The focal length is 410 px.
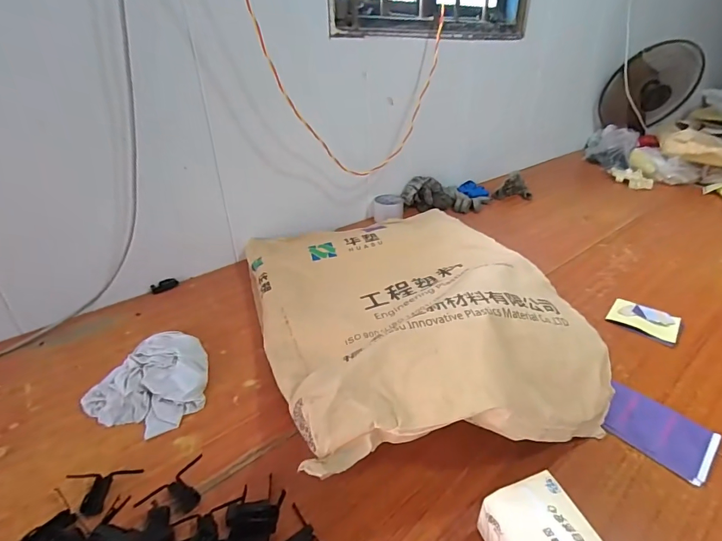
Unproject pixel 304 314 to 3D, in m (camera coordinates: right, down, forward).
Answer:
(-0.096, 0.077, 0.735)

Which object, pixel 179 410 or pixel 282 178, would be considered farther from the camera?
pixel 282 178

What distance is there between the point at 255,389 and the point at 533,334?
42.2 cm

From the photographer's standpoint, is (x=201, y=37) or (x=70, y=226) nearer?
(x=201, y=37)

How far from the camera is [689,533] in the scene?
443mm

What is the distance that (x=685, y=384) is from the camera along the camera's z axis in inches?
24.69

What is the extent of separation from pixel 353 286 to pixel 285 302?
133 millimetres

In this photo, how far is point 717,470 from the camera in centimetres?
50.1

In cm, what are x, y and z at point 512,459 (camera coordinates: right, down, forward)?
(20.1, 24.8, 52.7)

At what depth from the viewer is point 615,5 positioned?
1437 mm

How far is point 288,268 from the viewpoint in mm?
838

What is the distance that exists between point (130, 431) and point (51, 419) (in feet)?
0.43

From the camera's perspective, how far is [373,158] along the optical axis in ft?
3.56

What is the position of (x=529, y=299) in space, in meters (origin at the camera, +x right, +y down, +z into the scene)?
(0.262, 0.044, 0.617)

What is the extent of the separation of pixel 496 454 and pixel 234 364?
43.0cm

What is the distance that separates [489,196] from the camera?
50.97 inches

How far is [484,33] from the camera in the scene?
116.6 cm

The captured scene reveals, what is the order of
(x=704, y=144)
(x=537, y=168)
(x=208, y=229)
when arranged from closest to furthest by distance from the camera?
(x=208, y=229) → (x=704, y=144) → (x=537, y=168)

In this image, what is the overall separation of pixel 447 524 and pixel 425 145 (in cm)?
101.3

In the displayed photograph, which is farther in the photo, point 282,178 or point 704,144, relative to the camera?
point 704,144

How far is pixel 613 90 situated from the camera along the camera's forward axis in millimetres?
1595

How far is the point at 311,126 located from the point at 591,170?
1.24 metres

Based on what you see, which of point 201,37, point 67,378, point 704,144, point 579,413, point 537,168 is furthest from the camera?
point 537,168
